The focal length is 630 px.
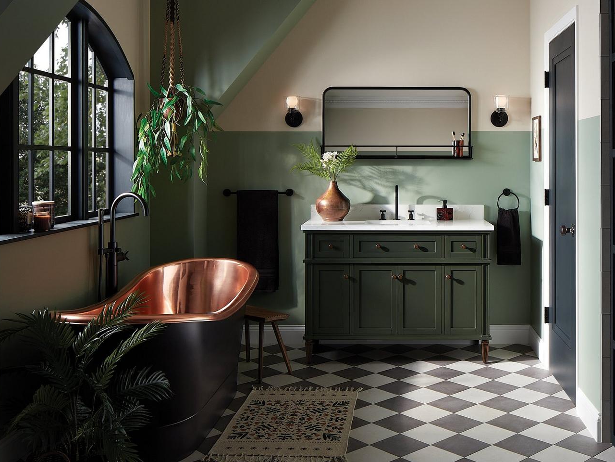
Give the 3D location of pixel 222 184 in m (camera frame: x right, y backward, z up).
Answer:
(-0.63, -4.66, 0.35)

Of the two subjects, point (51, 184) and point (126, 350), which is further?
point (51, 184)

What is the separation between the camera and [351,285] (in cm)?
418

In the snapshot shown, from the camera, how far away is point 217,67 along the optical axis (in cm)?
422

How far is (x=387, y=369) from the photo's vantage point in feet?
13.3

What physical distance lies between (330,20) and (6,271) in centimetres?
298

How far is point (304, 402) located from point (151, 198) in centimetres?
175

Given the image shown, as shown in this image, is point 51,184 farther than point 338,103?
No

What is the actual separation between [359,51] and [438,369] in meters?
2.31

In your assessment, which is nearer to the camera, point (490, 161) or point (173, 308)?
point (173, 308)

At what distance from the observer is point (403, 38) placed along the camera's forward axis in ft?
14.8

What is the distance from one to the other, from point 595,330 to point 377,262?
1.56 m

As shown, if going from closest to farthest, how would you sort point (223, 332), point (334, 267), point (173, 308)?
point (223, 332), point (173, 308), point (334, 267)

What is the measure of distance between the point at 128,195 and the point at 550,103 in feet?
8.43

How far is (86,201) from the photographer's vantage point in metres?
3.47

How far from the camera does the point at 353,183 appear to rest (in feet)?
15.2

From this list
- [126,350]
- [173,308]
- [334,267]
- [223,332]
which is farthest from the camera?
[334,267]

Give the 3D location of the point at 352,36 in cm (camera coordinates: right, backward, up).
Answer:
(33, -453, 141)

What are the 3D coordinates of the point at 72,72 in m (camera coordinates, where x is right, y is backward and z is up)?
(-1.27, -3.42, 0.85)

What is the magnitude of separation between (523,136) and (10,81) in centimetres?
358

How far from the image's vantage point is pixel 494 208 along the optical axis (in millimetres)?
4549

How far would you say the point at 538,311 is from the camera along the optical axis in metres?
4.31

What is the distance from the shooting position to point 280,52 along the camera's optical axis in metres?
4.57
